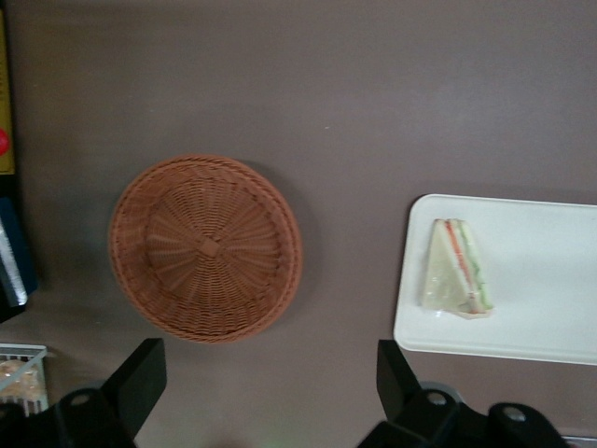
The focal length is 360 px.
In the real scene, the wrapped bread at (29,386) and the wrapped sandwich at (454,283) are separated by 74.5 centimeters, point to point.
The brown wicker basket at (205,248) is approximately 28.8 centimeters in width.
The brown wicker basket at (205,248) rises 5.8 centimeters from the table.
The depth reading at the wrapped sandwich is 57.9 centimeters.
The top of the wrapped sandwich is 1.8 centimeters above the table.
